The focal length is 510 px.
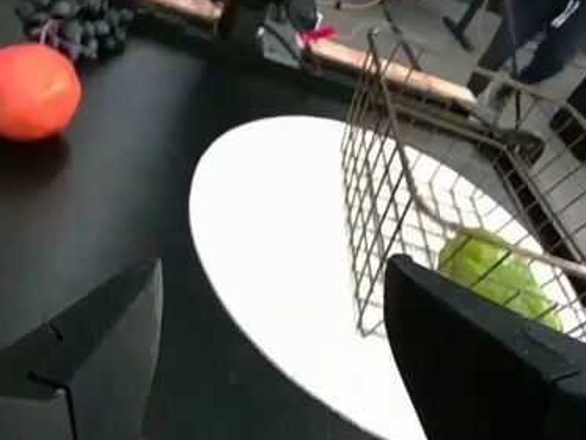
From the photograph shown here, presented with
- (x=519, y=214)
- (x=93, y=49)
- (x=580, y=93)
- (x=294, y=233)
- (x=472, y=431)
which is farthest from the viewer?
(x=580, y=93)

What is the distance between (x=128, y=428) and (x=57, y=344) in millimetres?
22

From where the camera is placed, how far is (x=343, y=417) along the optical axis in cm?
31.0

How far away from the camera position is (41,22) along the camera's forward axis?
441mm

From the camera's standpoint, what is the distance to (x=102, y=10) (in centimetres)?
50.0

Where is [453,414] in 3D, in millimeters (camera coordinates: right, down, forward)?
(24, 30, 83)

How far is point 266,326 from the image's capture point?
0.333m

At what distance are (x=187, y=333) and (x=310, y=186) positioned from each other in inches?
8.13

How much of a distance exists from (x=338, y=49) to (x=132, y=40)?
0.302 meters

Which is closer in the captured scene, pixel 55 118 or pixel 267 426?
pixel 267 426

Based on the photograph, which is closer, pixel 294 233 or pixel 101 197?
pixel 101 197

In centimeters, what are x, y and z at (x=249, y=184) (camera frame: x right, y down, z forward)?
(-3.9, -3.0, 43.4)

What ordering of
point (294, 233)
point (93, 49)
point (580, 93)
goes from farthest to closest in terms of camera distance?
point (580, 93), point (93, 49), point (294, 233)

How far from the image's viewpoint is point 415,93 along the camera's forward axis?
0.709 metres

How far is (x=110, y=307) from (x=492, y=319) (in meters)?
0.058

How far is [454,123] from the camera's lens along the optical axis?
0.685 m

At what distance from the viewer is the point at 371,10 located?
378.1 cm

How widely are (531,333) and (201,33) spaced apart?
582 mm

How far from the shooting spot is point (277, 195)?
1.437 feet

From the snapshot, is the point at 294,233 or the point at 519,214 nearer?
the point at 294,233

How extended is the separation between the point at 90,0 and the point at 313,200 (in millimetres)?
305

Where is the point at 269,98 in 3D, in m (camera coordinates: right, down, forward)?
(-0.028, -0.137, 0.568)

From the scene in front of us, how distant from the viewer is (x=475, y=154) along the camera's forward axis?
2.183 ft
